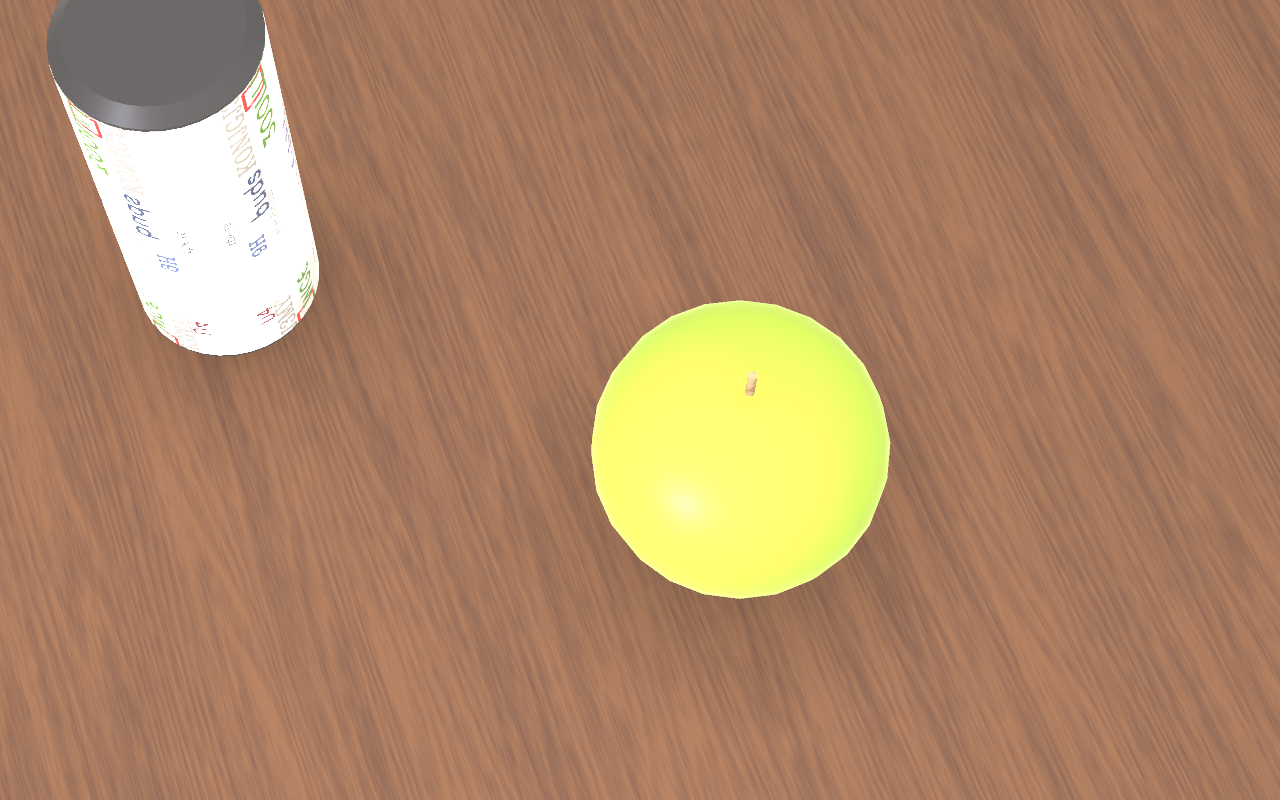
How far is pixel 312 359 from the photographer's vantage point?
0.652m

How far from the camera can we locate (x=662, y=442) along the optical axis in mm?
570

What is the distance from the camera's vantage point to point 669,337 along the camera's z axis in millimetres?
585

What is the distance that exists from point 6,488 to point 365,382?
10.6cm

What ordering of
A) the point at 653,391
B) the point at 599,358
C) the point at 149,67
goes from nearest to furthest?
the point at 149,67 < the point at 653,391 < the point at 599,358

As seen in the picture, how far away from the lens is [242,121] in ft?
1.795

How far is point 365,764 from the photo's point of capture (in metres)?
0.602

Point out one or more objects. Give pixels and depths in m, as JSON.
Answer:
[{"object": "can", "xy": [191, 163], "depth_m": 0.549}]

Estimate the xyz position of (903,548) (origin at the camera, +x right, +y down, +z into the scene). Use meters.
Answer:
(0.075, 0.042, 0.632)

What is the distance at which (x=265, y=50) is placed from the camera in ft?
1.787

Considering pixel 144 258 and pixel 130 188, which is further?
pixel 144 258

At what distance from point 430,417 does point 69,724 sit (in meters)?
0.132

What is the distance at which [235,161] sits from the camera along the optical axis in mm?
558

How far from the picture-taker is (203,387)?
2.122ft

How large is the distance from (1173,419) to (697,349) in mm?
160

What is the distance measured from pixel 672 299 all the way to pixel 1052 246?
117mm

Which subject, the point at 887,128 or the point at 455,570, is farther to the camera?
the point at 887,128

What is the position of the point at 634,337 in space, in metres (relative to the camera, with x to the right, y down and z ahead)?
(-0.002, -0.018, 0.657)
